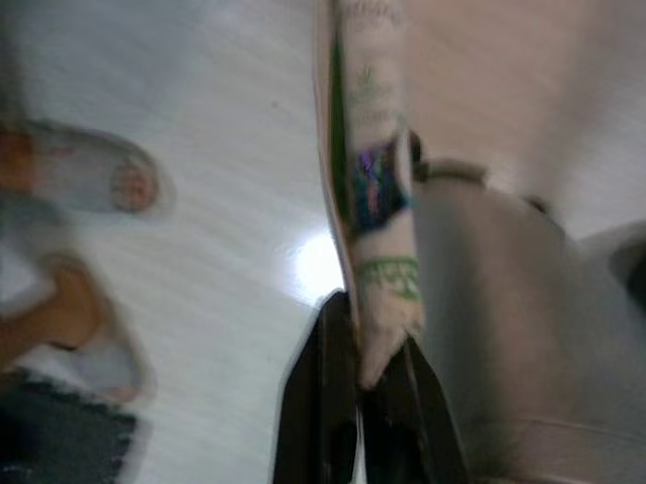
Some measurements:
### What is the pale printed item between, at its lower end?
Its lower end is between the two dark jaws of the gripper.

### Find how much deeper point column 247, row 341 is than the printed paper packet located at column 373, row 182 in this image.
59.7 cm

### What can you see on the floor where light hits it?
The pale, shiny floor has a bright white glare spot on it.

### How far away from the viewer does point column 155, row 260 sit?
64.4 cm

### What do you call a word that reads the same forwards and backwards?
A palindrome

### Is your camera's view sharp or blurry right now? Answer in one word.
Blurry

